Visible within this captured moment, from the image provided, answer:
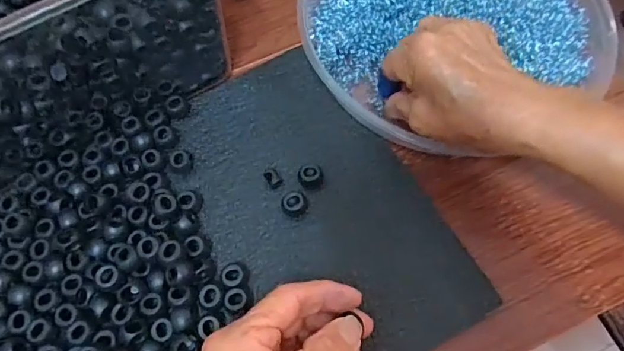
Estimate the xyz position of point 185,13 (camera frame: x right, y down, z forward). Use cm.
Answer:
(-8.4, -10.7, 29.3)

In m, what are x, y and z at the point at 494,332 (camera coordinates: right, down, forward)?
(0.117, 0.100, 0.282)

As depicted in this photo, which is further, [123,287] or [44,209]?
[44,209]

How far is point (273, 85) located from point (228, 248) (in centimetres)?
13.8

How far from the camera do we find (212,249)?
11.93 inches

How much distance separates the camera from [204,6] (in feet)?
0.98

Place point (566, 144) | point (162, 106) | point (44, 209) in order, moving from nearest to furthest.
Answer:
point (566, 144) → point (44, 209) → point (162, 106)

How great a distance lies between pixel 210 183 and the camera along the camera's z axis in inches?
12.88

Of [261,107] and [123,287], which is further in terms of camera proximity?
[261,107]

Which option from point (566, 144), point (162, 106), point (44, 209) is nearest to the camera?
point (566, 144)

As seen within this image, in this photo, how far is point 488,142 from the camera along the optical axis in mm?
253

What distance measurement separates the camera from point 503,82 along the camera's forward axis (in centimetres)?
25.0

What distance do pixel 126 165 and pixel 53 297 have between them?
100 millimetres

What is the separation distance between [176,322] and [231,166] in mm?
116

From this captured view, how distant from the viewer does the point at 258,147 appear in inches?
13.27

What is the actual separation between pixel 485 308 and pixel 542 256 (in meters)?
0.06

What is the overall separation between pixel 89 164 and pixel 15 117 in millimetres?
57

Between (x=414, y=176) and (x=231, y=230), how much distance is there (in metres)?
0.14

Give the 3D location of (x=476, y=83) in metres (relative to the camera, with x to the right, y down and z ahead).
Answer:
(0.093, -0.052, 0.250)

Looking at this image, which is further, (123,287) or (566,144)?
(123,287)

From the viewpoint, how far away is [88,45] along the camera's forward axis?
0.28m

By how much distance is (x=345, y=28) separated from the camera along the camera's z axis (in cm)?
35.5

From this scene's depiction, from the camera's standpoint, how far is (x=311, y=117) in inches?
13.50
